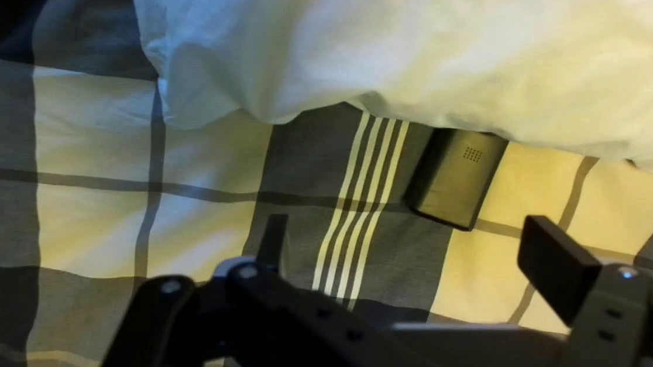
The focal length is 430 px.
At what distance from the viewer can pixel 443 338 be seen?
0.093 meters

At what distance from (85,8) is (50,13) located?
0.074ft

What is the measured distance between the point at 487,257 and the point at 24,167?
0.346m

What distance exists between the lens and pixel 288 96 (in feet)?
0.775

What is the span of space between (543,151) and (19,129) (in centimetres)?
36.8

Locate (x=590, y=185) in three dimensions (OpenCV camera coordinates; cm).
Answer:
(20.0, 0.2, 32.9)

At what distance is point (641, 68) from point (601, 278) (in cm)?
16.6

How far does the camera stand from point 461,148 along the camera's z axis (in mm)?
300

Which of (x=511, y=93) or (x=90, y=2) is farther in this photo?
(x=90, y=2)

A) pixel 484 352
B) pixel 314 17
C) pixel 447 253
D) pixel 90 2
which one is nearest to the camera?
pixel 484 352

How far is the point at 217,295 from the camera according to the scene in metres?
0.112

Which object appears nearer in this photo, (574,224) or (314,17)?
(314,17)

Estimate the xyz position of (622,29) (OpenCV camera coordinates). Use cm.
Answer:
(14.5, -7.5, 21.3)

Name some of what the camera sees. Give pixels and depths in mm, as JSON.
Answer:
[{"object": "remote", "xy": [459, 181], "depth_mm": 306}, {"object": "white pillow", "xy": [412, 52], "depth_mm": 215}]

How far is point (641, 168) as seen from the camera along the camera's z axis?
32.0cm

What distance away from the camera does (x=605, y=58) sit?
0.718 ft

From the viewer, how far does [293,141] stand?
11.92 inches

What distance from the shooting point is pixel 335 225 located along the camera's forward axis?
0.324 m
